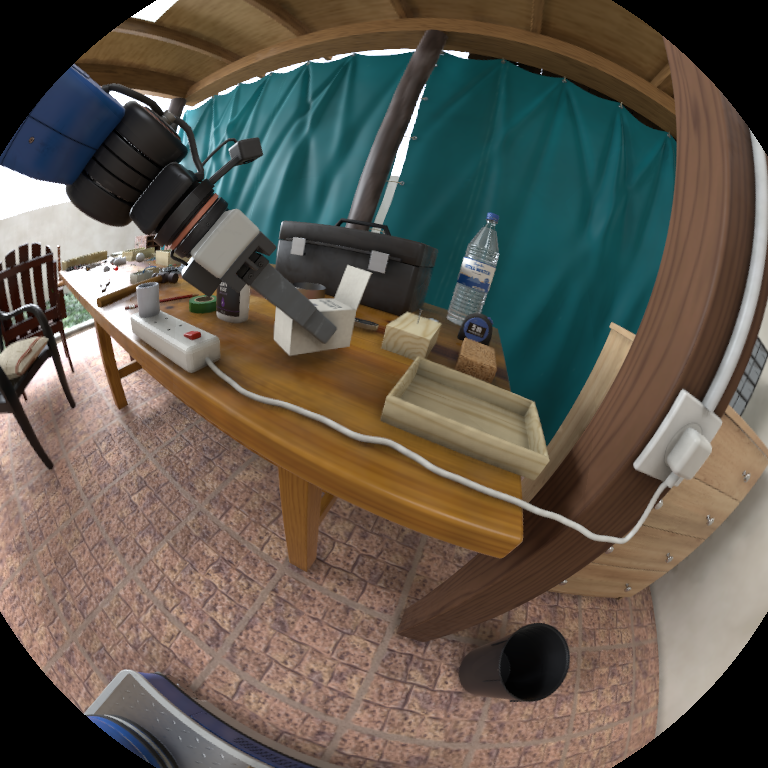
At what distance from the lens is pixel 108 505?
22.81 inches

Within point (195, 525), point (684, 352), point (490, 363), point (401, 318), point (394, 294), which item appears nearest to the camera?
point (684, 352)

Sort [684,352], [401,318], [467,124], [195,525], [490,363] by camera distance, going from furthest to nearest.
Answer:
[467,124]
[195,525]
[401,318]
[490,363]
[684,352]

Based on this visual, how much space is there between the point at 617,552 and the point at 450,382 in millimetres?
881

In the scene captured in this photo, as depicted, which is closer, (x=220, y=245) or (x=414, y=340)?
(x=220, y=245)

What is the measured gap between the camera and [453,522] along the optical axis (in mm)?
179

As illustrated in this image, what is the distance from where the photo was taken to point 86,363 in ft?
3.744

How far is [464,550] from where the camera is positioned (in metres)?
0.898

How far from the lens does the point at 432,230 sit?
1.200 meters

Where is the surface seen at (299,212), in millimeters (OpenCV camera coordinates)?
(-537, -1089, 1410)

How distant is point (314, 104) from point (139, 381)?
210.0 cm

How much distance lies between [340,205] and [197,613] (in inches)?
75.72

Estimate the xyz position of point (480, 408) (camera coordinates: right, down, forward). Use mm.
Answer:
(119, 30, 316)

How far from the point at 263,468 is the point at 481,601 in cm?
98.4

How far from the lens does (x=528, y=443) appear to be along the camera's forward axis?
10.71 inches

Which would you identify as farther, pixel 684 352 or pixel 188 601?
pixel 188 601

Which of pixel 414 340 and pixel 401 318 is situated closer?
pixel 414 340

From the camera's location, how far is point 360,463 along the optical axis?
209mm

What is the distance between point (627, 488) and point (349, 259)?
652mm

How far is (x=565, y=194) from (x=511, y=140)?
382 millimetres

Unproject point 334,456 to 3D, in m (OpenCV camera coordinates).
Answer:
(-0.040, 0.058, 0.209)

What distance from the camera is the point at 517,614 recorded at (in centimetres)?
64.9

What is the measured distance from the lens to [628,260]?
889 millimetres
